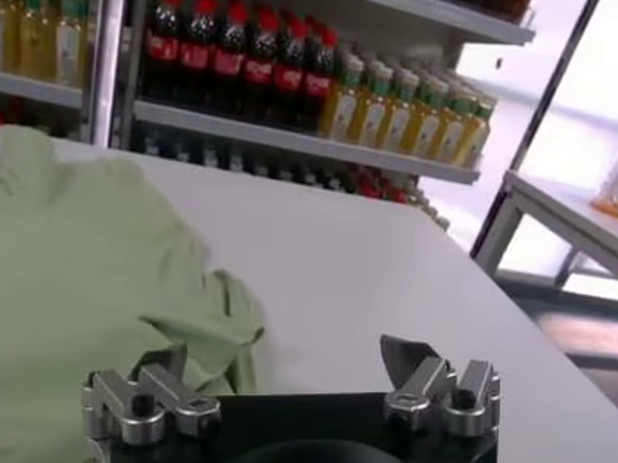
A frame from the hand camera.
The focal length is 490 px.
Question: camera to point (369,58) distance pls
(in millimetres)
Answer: The camera is 1272 millimetres from point (369,58).

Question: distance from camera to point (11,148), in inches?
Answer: Around 18.1 inches.

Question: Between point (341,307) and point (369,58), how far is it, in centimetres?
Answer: roughly 100.3 centimetres

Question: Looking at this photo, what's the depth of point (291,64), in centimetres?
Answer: About 111.7 centimetres.

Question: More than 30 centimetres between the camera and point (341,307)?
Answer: Yes.

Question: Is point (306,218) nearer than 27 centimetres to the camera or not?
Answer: No.

